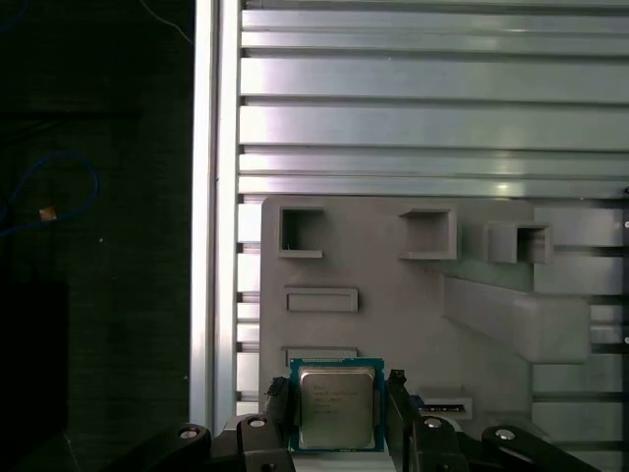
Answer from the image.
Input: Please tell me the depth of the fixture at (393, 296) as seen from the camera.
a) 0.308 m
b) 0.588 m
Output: a) 0.308 m
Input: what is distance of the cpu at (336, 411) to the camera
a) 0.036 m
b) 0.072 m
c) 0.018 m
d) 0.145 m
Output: d) 0.145 m
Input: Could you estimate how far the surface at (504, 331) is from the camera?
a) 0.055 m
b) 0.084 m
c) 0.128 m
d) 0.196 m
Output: d) 0.196 m
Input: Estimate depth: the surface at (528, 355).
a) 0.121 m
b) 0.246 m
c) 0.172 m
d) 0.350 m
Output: c) 0.172 m
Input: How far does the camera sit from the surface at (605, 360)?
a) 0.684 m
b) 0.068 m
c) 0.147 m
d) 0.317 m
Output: d) 0.317 m
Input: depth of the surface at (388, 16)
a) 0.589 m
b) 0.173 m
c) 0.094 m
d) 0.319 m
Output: d) 0.319 m
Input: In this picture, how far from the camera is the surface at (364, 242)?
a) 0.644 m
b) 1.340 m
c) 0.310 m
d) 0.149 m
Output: c) 0.310 m
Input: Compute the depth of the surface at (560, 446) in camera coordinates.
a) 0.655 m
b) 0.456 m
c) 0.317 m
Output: c) 0.317 m
